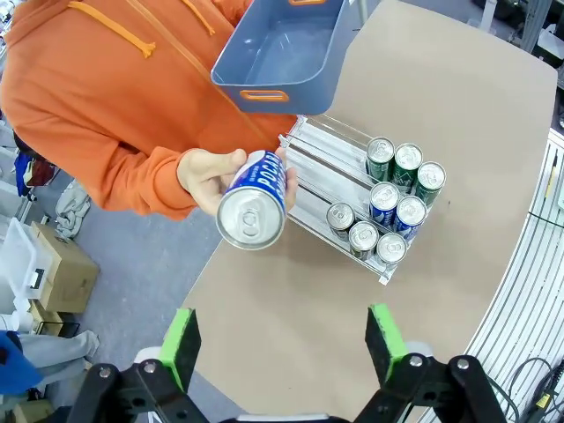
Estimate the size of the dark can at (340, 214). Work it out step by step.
Physical span ≈ 5.7 cm
Opposite edges: (334, 233), (345, 203)
Apparent span = √((345 - 334)² + (233 - 203)²) = 32 px
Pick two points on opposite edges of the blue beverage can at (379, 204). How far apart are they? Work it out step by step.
Physical span ≈ 4.6 cm
Opposite edges: (370, 204), (397, 204)
Apparent span = 397 - 370 = 27 px
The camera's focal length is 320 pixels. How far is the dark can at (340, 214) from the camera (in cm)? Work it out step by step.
Depth = focal length × physical span / apparent span = 320 × 5.7 / 32 = 57.0 cm
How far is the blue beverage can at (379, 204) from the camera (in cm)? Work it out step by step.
Depth = focal length × physical span / apparent span = 320 × 4.6 / 27 = 54.5 cm
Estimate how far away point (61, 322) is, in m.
1.693
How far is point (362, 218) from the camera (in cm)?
66.0
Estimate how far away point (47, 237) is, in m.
1.717
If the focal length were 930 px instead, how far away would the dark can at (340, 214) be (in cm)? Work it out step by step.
Depth = focal length × physical span / apparent span = 930 × 5.7 / 32 = 165.7 cm
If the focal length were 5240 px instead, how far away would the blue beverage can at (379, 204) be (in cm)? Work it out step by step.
Depth = focal length × physical span / apparent span = 5240 × 4.6 / 27 = 892.7 cm
